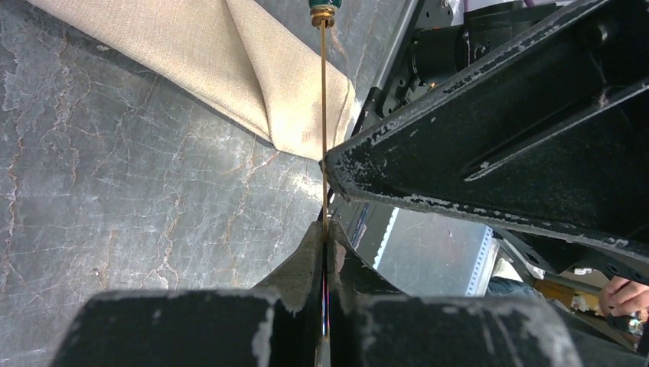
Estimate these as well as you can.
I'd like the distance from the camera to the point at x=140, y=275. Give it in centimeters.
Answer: About 23.3 centimeters
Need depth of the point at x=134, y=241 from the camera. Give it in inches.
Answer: About 8.9 inches
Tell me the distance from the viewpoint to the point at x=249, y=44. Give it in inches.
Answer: About 9.3 inches
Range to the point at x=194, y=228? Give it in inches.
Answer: About 10.0 inches
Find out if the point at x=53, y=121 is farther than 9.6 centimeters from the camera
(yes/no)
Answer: Yes
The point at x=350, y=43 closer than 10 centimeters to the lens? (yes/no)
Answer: No
